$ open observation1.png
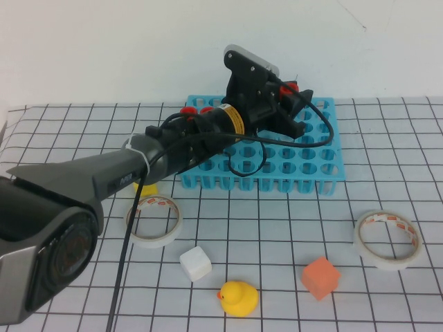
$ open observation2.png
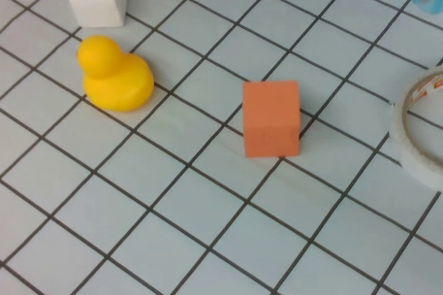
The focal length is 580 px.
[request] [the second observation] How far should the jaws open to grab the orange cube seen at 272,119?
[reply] 3.6cm.
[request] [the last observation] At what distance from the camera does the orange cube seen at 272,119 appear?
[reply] 36.6cm.
